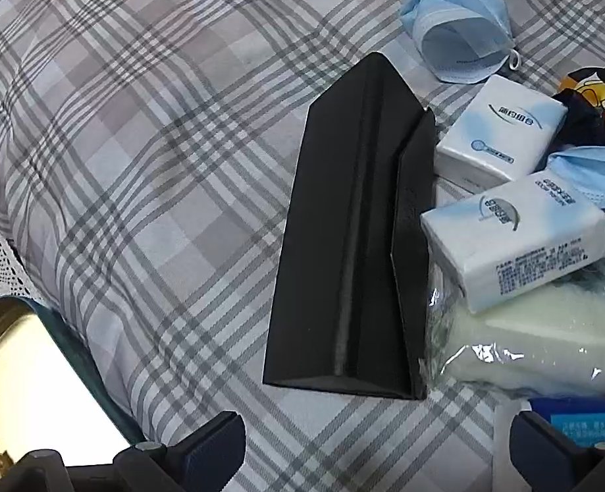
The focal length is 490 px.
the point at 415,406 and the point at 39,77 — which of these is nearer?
the point at 415,406

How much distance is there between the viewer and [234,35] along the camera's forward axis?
0.31m

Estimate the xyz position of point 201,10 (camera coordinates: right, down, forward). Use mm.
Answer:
(-78, -171, 324)

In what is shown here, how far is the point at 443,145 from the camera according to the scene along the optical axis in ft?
0.80

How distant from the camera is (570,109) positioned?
241 millimetres

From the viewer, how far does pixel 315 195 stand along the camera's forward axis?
235 mm

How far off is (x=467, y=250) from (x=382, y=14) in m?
0.20

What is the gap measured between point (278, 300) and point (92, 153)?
15.9 centimetres

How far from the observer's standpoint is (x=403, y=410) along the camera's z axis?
216mm

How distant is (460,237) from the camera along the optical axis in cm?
19.9

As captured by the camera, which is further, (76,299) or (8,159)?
(8,159)

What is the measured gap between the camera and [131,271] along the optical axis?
258 millimetres

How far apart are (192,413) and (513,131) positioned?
0.22m

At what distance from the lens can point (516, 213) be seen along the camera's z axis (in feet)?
0.64

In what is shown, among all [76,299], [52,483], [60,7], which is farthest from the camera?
[60,7]

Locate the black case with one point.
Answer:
(353, 244)

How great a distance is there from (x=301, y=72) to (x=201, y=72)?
0.07m

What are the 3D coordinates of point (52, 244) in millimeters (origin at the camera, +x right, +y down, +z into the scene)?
(-163, -5, 289)
